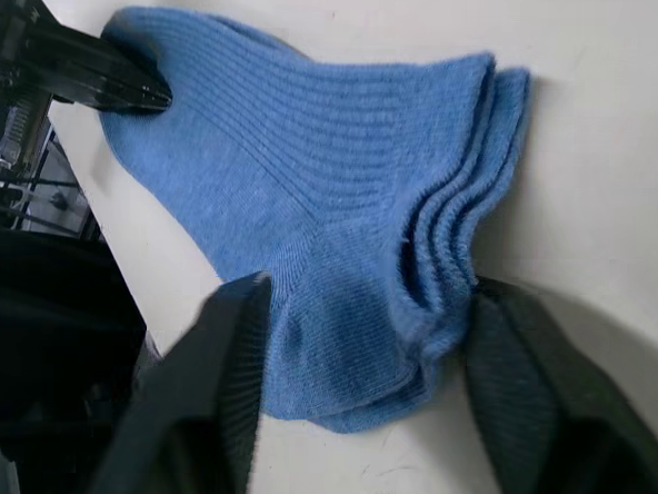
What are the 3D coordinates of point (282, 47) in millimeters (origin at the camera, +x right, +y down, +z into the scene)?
(-18, -77, 165)

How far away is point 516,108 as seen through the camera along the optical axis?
3.38 inches

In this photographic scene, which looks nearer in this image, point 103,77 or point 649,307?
point 649,307

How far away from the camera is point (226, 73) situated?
0.551 feet

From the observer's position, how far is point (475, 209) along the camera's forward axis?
0.09 m

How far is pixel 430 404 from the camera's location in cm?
10.9

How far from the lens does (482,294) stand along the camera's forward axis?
0.08 metres

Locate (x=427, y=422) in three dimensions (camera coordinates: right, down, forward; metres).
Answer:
(0.025, 0.044, 0.109)

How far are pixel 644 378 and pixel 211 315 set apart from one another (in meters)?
0.08

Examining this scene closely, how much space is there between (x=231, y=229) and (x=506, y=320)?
0.324 ft

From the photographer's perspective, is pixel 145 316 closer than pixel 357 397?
No

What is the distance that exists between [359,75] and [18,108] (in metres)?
0.20

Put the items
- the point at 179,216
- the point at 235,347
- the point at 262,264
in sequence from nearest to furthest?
the point at 235,347
the point at 262,264
the point at 179,216

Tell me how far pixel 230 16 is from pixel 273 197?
0.13 metres

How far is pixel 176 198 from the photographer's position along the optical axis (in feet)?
0.58

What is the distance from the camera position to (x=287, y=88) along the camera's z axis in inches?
5.26

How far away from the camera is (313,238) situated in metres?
0.12

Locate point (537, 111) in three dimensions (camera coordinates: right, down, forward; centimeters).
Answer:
(4.9, -3.2, 10.2)

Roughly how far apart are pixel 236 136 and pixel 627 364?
0.431ft

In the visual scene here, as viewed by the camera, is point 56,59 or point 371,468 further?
point 56,59

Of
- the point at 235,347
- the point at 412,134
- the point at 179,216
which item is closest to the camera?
the point at 235,347

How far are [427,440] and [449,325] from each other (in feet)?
0.14

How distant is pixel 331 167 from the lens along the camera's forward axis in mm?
118
